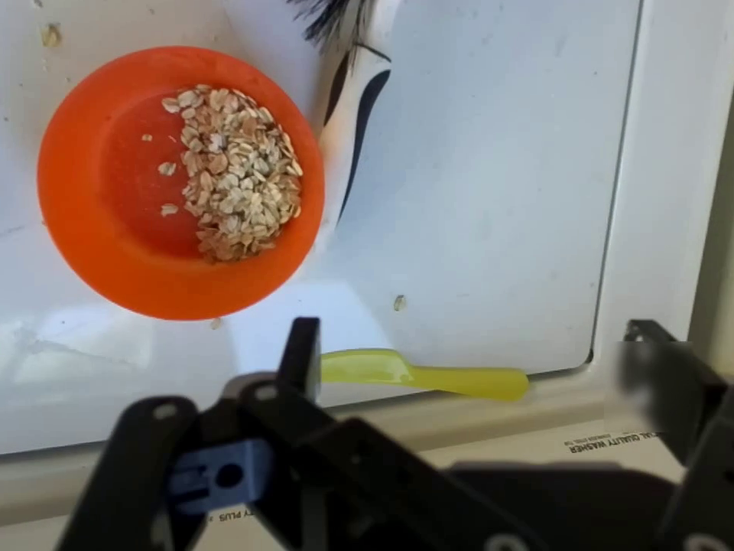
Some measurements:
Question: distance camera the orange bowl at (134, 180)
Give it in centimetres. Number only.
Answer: 27.7

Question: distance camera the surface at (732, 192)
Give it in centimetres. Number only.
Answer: 46.5

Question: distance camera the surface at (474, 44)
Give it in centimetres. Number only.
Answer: 32.0

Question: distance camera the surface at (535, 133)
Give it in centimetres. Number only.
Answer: 35.0

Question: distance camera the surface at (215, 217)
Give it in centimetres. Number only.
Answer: 29.0

